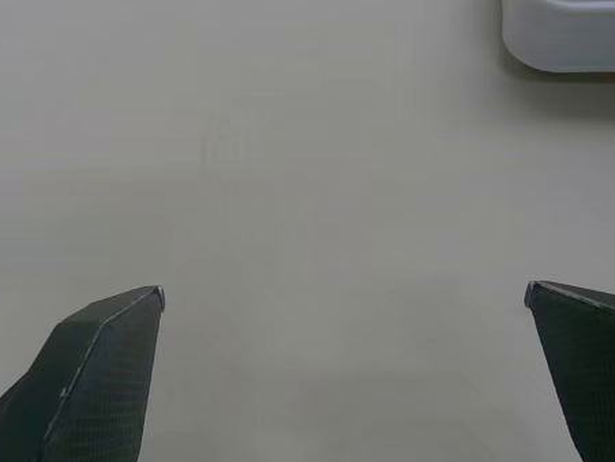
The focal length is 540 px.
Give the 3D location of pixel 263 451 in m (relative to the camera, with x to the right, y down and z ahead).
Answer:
(-0.010, 0.048, 0.114)

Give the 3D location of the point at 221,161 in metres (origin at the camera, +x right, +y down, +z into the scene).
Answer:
(-0.027, -0.022, 0.170)

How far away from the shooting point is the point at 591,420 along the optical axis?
8.1 cm

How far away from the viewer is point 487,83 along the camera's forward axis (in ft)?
0.575

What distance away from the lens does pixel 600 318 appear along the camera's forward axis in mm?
79

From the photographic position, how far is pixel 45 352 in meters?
0.066

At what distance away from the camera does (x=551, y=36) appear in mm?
153

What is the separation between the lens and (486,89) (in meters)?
0.174

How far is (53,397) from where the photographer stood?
0.059 metres

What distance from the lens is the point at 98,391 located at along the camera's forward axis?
0.067 meters

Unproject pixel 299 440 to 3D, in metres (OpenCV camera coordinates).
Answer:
(-0.002, 0.046, 0.116)

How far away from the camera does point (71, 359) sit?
0.211 ft
